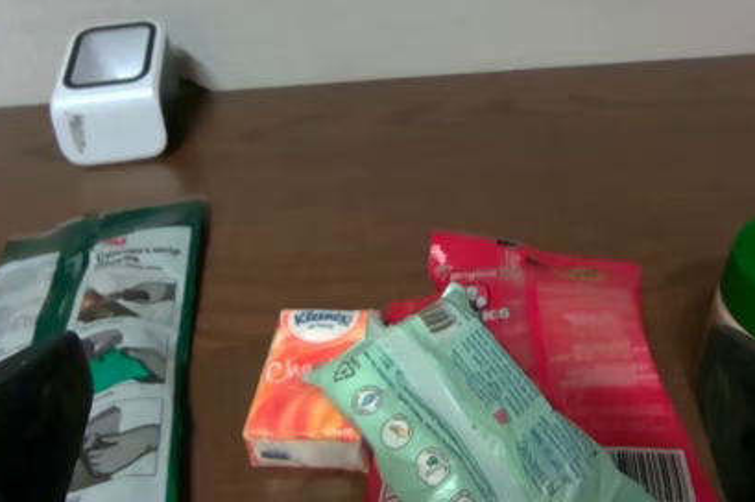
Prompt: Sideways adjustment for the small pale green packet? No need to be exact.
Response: right by 1 in

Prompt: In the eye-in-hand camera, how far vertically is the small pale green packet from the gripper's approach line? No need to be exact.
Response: down by 4 in

